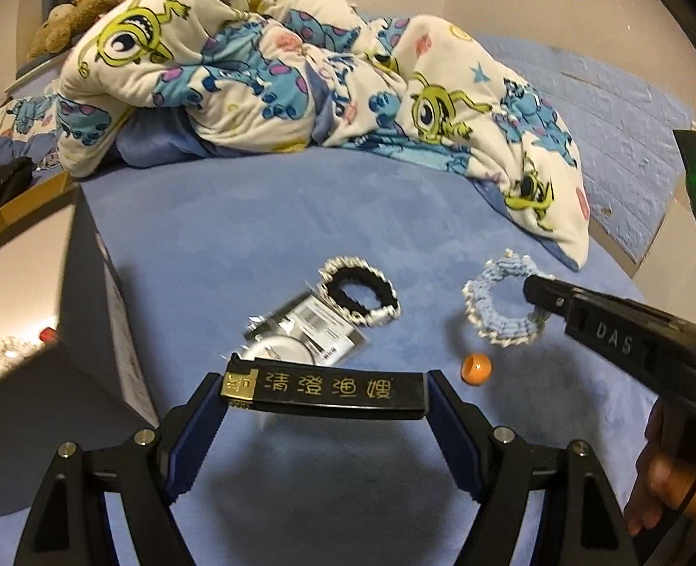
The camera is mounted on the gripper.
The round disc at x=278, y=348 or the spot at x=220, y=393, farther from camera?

round disc at x=278, y=348

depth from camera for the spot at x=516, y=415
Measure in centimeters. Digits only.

18.6

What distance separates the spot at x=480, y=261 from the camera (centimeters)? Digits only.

32.1

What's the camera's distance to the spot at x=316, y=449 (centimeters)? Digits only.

16.6

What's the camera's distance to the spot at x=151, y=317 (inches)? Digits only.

8.9

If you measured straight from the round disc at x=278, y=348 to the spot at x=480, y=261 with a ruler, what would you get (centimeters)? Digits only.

24.5

